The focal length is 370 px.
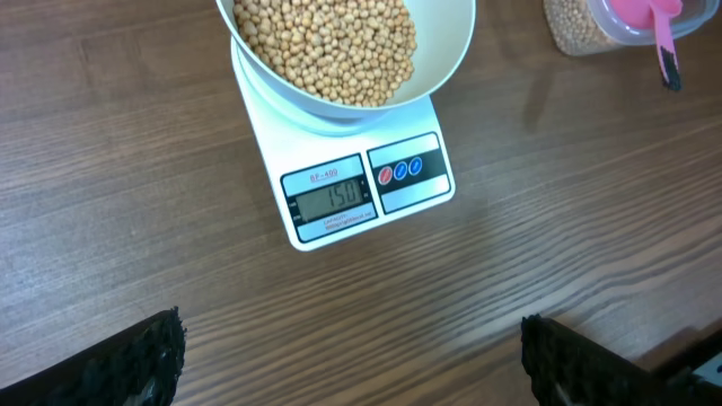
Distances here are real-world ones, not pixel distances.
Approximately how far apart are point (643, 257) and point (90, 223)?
20.65 inches

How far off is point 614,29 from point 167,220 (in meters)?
0.412

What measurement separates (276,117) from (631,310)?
40.9 cm

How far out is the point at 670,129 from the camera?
0.433 metres

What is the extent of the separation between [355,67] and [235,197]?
0.136 meters

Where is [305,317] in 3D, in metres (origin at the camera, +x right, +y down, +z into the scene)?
(-0.046, 0.091, 0.292)

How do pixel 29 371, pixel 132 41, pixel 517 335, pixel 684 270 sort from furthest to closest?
pixel 684 270
pixel 517 335
pixel 132 41
pixel 29 371

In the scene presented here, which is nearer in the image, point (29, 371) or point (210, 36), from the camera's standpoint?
point (29, 371)

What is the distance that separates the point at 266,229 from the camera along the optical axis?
291 millimetres

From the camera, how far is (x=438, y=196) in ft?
1.054

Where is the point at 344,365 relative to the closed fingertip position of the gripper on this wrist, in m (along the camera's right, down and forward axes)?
(-0.014, 0.098, 0.202)

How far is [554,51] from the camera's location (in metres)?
0.395

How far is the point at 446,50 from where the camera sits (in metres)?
0.258

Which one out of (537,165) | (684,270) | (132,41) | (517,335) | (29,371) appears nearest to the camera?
(29,371)

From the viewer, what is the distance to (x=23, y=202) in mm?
248

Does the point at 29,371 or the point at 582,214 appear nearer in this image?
the point at 29,371

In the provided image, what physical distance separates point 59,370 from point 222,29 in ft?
0.979

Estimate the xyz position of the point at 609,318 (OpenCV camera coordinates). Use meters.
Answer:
(0.257, 0.120, 0.378)

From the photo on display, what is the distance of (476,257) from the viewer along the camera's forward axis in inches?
13.42

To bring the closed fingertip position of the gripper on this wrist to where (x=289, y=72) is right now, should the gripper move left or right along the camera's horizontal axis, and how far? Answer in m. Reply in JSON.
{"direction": "left", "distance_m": 0.048}

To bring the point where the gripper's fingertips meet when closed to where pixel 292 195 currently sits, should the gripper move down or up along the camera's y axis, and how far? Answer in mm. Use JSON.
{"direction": "up", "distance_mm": 40}

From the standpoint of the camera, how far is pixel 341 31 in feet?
0.874

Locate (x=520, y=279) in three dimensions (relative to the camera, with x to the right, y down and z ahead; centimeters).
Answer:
(15.2, 7.3, 35.2)

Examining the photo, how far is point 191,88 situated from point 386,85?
153mm

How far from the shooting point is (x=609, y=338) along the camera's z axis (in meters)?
0.375

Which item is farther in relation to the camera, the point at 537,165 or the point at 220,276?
the point at 537,165

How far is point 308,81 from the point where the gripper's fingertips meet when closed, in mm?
193
